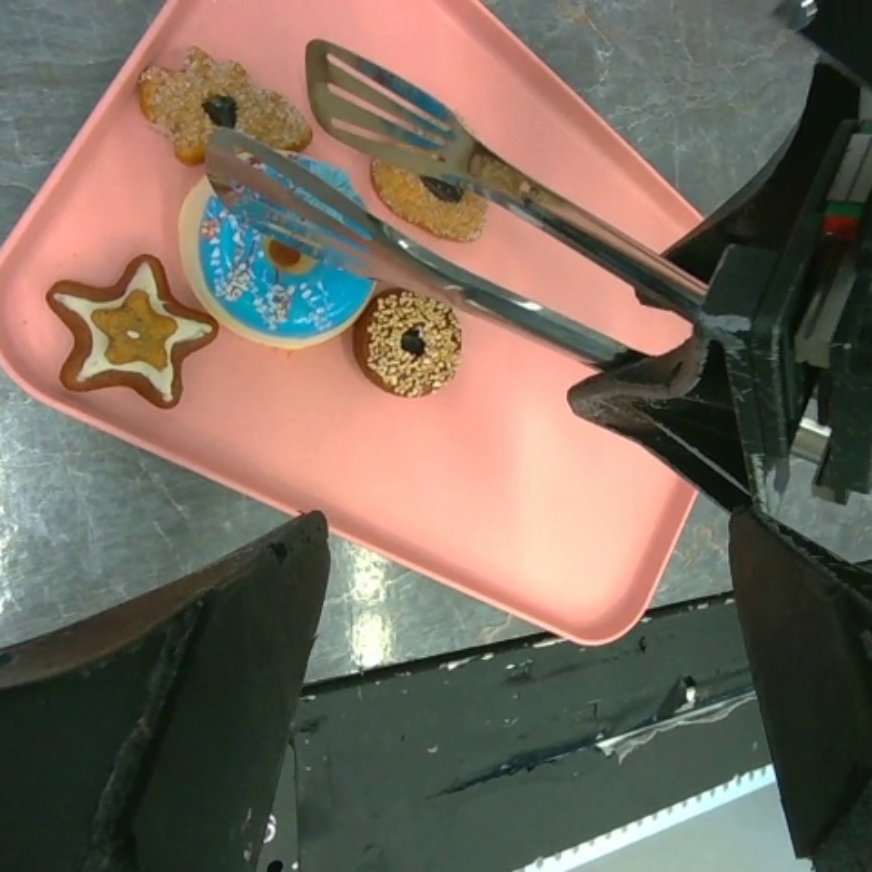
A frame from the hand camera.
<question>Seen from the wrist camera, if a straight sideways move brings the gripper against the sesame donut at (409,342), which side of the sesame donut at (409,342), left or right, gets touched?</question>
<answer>right</answer>
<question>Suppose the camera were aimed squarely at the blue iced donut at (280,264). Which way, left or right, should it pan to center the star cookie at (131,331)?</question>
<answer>left</answer>
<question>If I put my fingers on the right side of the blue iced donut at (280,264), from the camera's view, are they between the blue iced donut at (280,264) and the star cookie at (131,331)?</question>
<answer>no</answer>
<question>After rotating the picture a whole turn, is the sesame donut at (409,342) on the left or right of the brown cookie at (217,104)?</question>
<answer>right</answer>
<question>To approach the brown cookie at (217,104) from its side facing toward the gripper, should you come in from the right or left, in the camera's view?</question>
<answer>right</answer>
